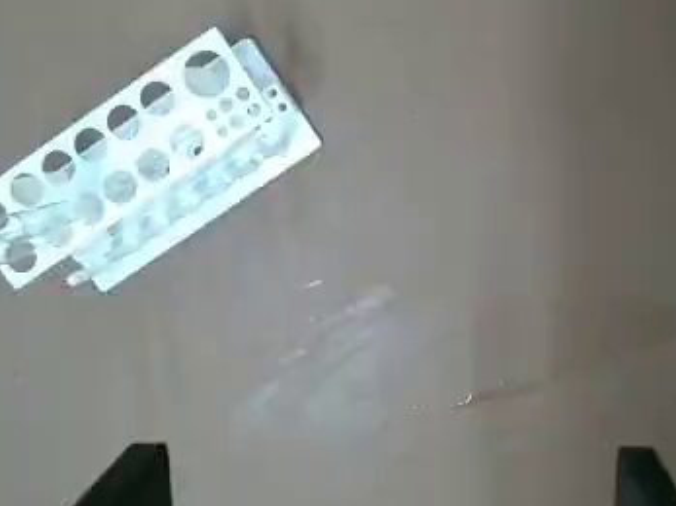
the rack near (133, 181) ahead of fingertips along the gripper's axis:
35 centimetres
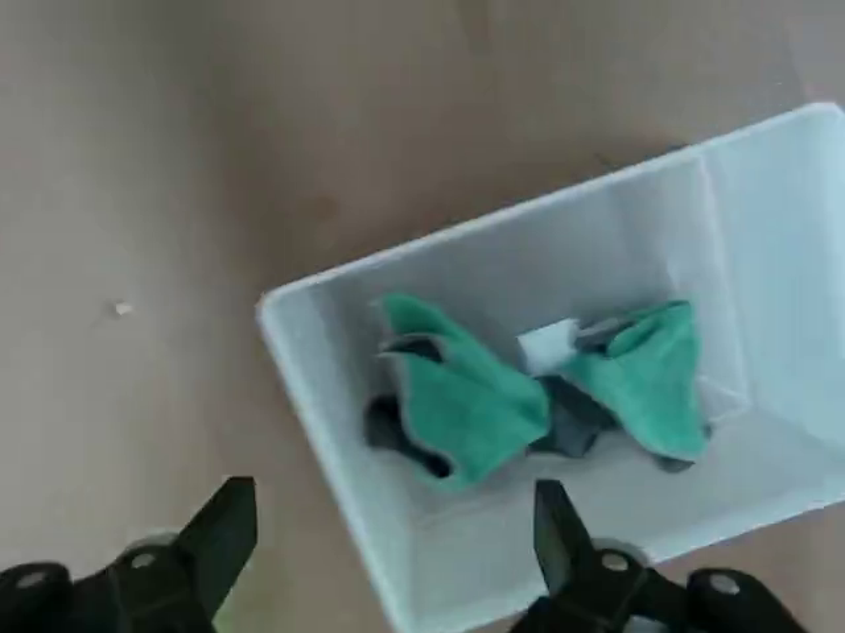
the box near (555, 251) ahead of fingertips along the gripper's axis:
22 centimetres
